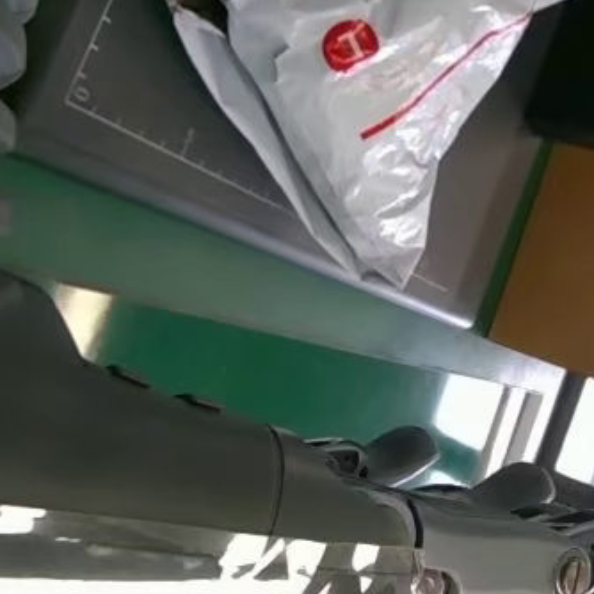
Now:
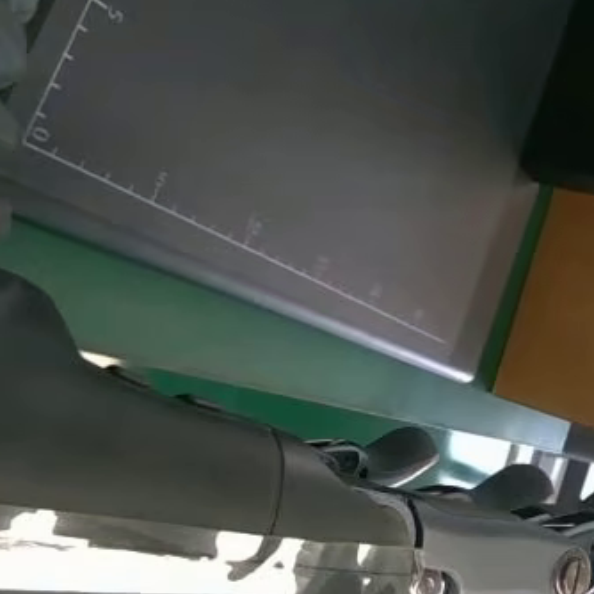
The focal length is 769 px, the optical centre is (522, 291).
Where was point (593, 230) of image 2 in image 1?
[591, 183]
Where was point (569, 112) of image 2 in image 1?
[573, 69]
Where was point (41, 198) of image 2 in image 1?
[81, 154]
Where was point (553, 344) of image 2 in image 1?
[550, 293]
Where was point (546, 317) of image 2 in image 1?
[543, 267]
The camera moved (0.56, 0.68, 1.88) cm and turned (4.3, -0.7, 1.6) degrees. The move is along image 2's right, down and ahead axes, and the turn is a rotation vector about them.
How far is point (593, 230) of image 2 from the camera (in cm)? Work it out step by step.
Same point in image 1: (591, 183)
Lens distortion: small
Without the rotation = (591, 183) rotated by (-4.3, 0.7, -1.6) degrees = (598, 239)
Shift in y = 239 - 230 = 9 px, too small to triangulate
Depth: about 60.8 cm
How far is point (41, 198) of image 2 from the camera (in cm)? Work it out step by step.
Same point in image 1: (81, 154)
Lens distortion: small
Without the rotation = (81, 154) rotated by (-4.3, 0.7, -1.6) degrees = (95, 226)
Shift in x = 95 - 41 = 54 px
Pixels from centre = 95 - 522 = -427 px
Depth = (focal length * move right - pixels from centre * move ahead) / shift = (769 * 0.56 - (-427) * 1.88) / 54 = (430.64 - (-802.76)) / 54 = 1233.4 / 54 = 22.8 cm
